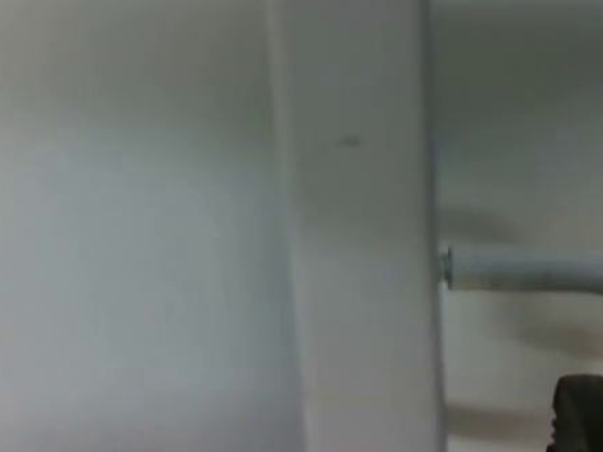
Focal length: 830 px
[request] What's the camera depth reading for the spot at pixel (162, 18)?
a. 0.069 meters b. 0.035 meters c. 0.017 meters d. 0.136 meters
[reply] d
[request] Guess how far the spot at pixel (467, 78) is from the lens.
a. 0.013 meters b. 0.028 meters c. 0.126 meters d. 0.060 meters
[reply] c
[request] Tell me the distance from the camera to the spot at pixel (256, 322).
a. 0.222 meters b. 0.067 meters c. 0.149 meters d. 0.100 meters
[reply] c
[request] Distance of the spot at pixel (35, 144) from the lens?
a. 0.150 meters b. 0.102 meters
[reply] a
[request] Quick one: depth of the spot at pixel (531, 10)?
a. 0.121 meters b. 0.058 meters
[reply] a
